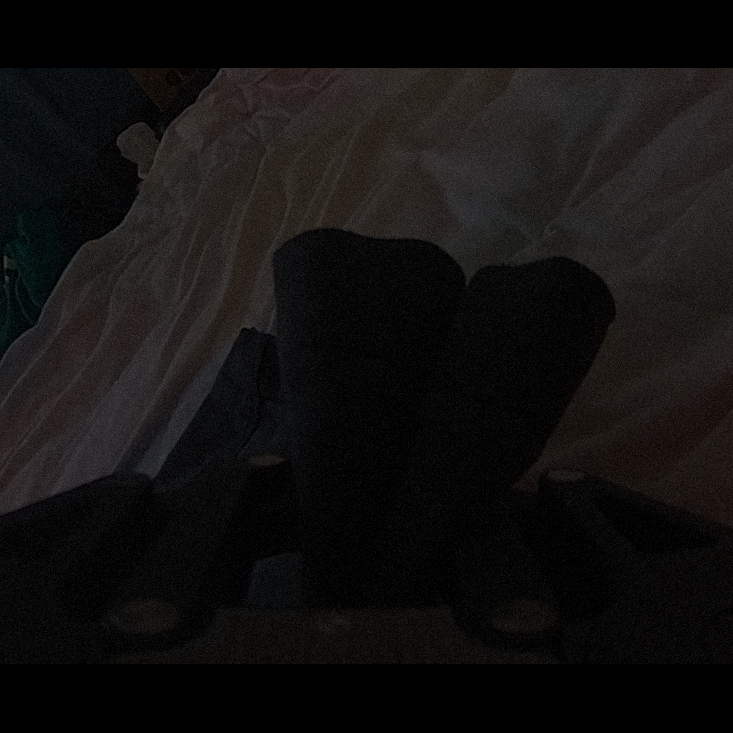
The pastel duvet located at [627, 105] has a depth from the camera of 10 inches.
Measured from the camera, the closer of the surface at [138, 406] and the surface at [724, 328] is the surface at [724, 328].
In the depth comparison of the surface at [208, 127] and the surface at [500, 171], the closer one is the surface at [500, 171].
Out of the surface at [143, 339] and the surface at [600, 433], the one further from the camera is the surface at [143, 339].
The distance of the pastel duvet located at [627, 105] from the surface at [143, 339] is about 17 inches.
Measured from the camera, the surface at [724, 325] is 7 inches away.
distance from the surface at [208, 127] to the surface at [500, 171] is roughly 21 inches
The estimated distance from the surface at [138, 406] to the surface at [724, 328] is 15 inches.
